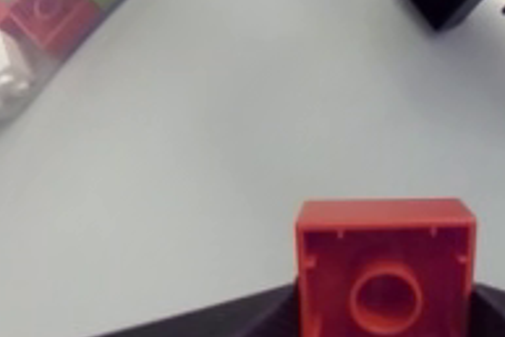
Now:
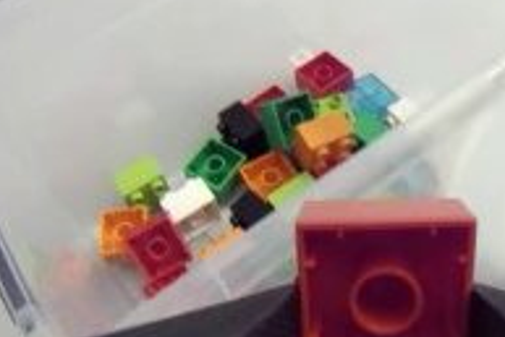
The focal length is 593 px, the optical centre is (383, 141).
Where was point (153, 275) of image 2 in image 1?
out of view
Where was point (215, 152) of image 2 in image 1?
out of view
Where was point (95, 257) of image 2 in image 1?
out of view
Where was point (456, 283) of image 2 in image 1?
on the gripper
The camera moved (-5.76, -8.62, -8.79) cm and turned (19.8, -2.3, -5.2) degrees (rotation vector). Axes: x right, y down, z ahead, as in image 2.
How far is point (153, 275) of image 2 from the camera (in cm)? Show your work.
Same point in image 1: out of view, so can't triangulate
Estimated depth ≈ 33.3 cm
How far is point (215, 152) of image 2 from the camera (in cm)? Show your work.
Same point in image 1: out of view, so can't triangulate
Estimated depth ≈ 39.8 cm
